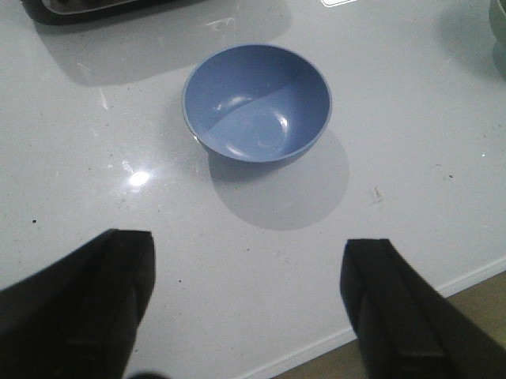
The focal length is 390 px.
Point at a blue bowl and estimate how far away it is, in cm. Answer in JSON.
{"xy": [257, 100], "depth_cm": 41.0}
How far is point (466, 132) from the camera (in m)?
0.397
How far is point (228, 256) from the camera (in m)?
0.335
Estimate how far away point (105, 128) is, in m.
0.399
